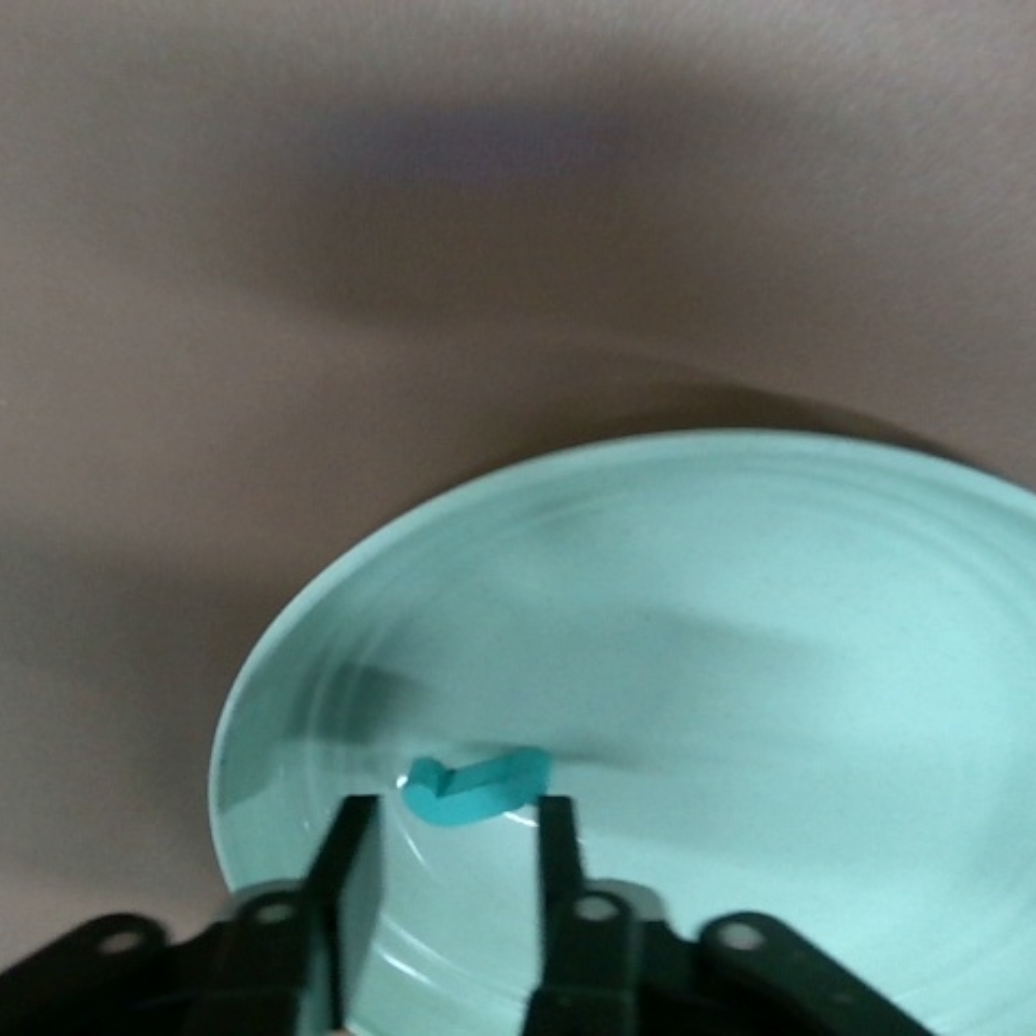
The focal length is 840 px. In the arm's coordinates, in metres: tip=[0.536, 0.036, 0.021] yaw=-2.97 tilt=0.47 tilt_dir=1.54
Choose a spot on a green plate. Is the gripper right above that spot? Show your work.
Green plate: pixel (842, 685)
Where the gripper would land: (464, 788)
Offset right in the picture ≈ 0.075 m
Offset up in the picture ≈ 0.027 m
Picture right, in the arm's axes = (cos(yaw), sin(yaw)) = (cos(-2.97), sin(-2.97)) = (-0.985, -0.171)
Picture up, in the arm's axes = (-sin(yaw), cos(yaw)) = (0.171, -0.985)
Move = offset right × picture right + offset up × picture up = 0.075 × (-0.985, -0.171) + 0.027 × (0.171, -0.985) = (-0.069, -0.039) m
Goal = tip + move = (0.536, 0.036) + (-0.069, -0.039) = (0.467, -0.003) m
Distance to move = √((-0.069)² + (-0.039)²) = 0.079 m
Lined up (within 0.02 m)? 0.079 ≥ 0.02, so no
